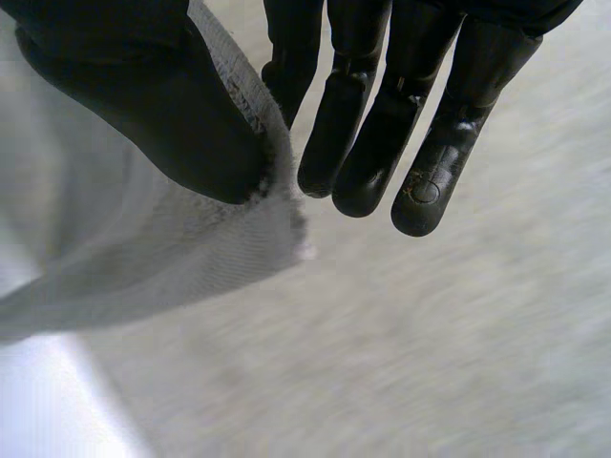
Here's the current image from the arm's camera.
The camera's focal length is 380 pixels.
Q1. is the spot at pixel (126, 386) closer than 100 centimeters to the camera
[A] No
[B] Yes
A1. B

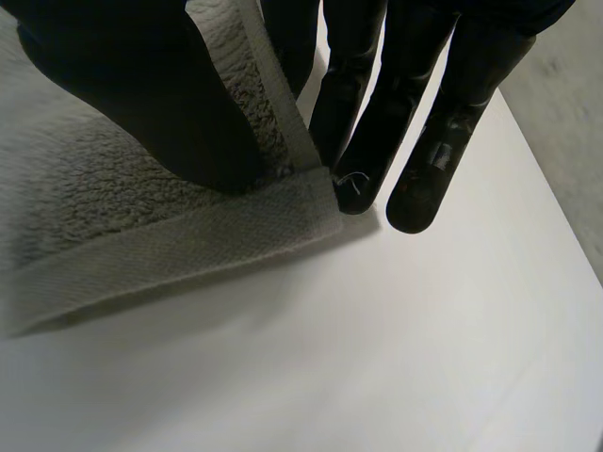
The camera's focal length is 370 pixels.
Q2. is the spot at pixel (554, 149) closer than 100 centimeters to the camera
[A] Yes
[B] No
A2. A

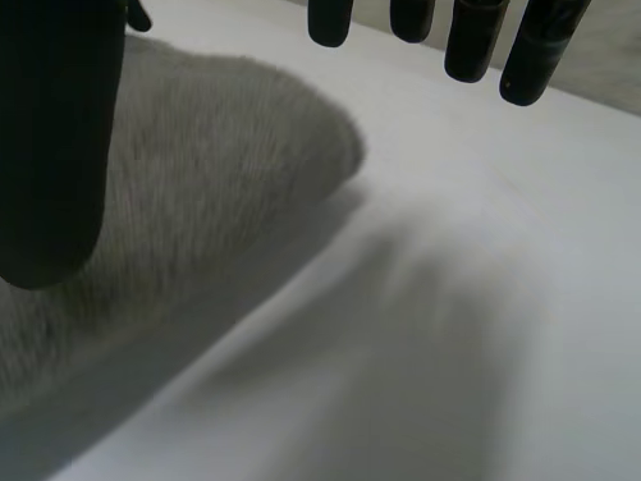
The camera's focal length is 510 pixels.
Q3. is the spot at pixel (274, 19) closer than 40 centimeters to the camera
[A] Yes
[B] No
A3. B

